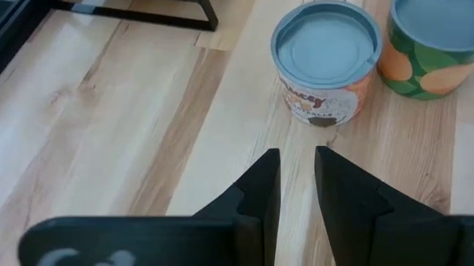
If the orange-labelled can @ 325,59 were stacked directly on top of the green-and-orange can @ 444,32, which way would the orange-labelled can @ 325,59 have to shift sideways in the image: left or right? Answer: right
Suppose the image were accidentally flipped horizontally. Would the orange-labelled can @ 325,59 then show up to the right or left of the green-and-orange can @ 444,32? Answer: right
